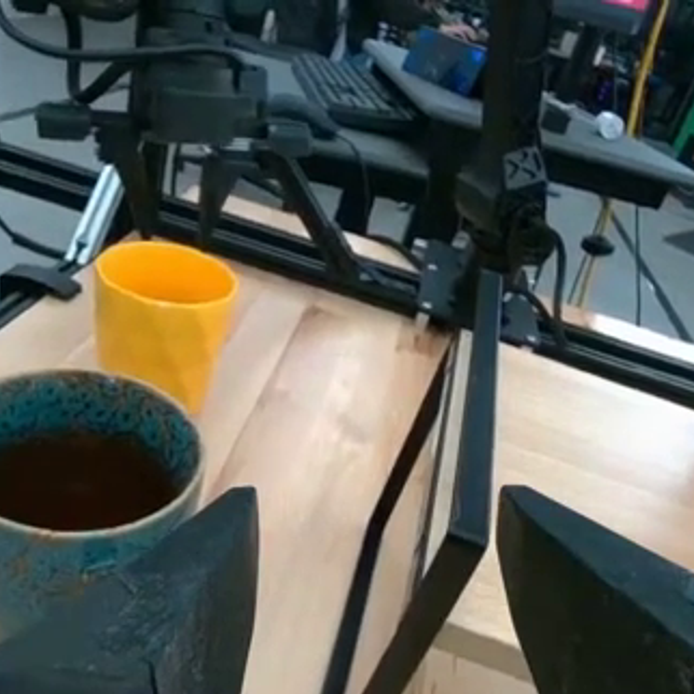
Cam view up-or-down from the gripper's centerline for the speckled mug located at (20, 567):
Down
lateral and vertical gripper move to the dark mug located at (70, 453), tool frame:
Left 12.3 cm, down 8.1 cm
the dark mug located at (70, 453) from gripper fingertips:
23.9 cm
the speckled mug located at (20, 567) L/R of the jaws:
Left
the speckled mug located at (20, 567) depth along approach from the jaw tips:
10.5 cm
